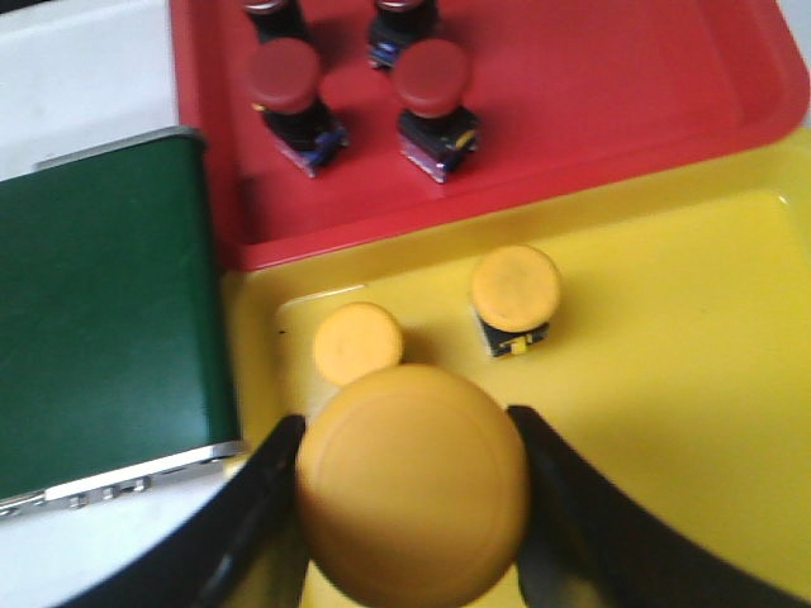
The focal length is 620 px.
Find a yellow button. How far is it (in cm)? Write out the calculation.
Location: (412, 487)
Edges: (297, 486), (527, 486)
Size in pixels = 527 - 297 = 230 px
True size: about 3.4 cm
Depth = focal length * true size / size in pixels = 620 * 3.4 / 230 = 9.2 cm
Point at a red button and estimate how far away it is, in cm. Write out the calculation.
Location: (432, 70)
Edges: (418, 114), (442, 39)
Size in pixels = sqrt((442 - 418)^2 + (114 - 39)^2) = 79 px
True size: about 3.7 cm
Depth = focal length * true size / size in pixels = 620 * 3.7 / 79 = 29.0 cm
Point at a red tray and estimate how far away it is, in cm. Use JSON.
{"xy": [592, 94], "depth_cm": 36.1}
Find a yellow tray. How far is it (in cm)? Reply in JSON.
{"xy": [672, 366], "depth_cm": 31.5}
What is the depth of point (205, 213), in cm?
29.6
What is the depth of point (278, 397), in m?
0.33
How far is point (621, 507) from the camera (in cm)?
7.9
